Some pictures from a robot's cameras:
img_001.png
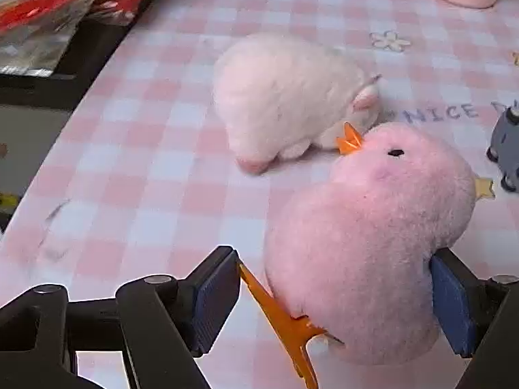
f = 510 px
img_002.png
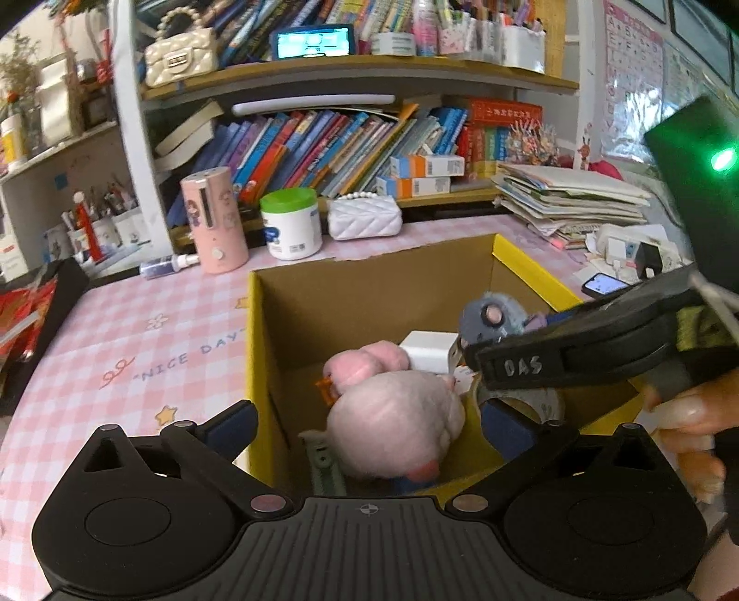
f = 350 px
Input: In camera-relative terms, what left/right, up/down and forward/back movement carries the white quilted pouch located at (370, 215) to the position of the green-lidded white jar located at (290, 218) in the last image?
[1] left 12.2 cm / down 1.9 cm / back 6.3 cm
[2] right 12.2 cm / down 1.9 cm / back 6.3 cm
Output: 1
